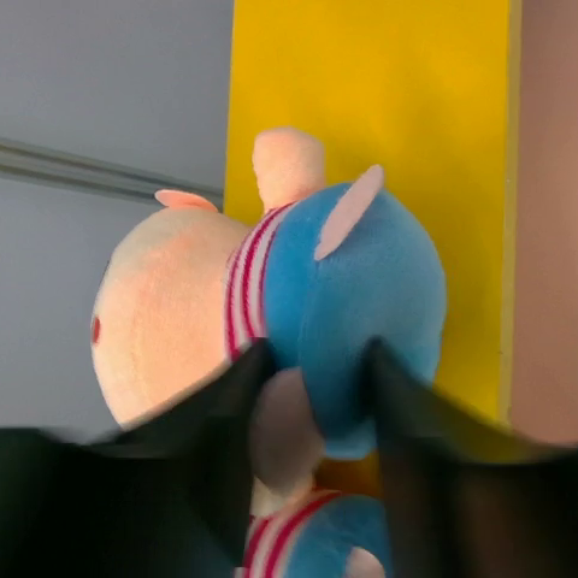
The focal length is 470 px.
Within 2cm, is the end effector aimed at the yellow board at <428, 98>? (yes/no)
Answer: No.
Left/right offset of the peach-faced striped doll at <343, 277> with respect to the end effector (centimetres)?
Answer: Right by 0.7cm.
Please estimate how far the yellow board at <428, 98> lies ahead of the gripper tips along its pointing axis. (Unit: centimetres)
Answer: 12.8cm.
